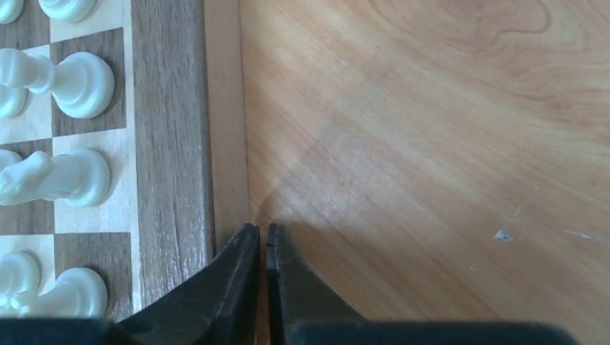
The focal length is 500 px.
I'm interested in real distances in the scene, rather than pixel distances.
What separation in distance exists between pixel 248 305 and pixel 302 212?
0.067 meters

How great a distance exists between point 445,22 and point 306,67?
4.2cm

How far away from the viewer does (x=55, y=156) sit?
0.143 meters

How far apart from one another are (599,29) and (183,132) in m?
0.110

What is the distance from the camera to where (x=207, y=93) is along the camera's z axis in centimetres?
13.7

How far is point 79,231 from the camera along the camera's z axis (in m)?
0.151

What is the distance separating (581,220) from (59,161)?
0.466 ft

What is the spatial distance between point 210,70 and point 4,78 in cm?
5.9

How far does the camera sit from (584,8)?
0.125 metres

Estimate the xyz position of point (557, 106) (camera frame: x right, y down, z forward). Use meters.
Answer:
(0.063, -0.017, 0.127)

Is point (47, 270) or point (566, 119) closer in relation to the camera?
point (566, 119)

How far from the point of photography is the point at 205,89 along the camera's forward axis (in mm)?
136

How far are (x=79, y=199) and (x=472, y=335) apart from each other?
13.8 centimetres

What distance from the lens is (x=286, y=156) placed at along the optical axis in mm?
153

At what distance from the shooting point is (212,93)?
13.9 centimetres

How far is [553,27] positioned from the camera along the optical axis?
0.419 ft

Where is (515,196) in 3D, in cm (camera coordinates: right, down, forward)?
(5.4, 0.6, 13.0)

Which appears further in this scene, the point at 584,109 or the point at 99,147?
the point at 99,147

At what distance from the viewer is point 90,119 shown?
151 millimetres

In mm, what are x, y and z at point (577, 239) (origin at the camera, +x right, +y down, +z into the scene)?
(67, 17, 125)

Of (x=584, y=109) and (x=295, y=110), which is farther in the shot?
(x=295, y=110)
